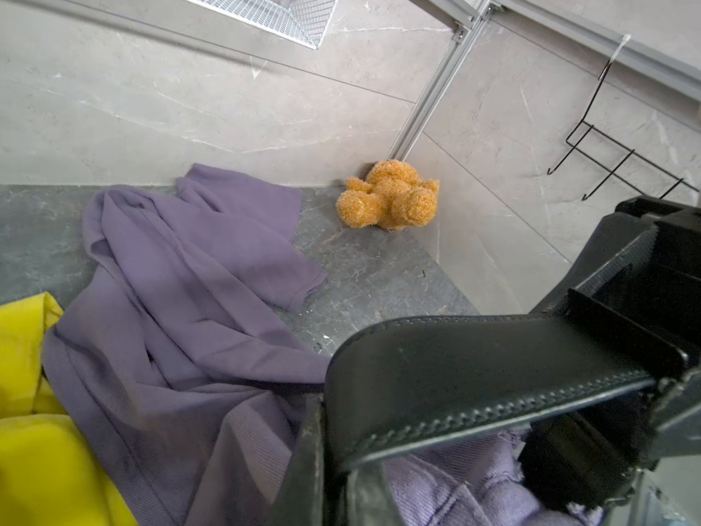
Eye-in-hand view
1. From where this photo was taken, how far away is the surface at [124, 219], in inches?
15.2 inches.
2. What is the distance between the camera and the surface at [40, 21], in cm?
31.8 centimeters.
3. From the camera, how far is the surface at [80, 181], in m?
0.449 meters.
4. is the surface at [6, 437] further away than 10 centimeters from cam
Yes.
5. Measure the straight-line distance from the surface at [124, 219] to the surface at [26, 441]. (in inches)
9.7 inches.
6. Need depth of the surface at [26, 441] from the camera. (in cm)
22.6 centimeters.
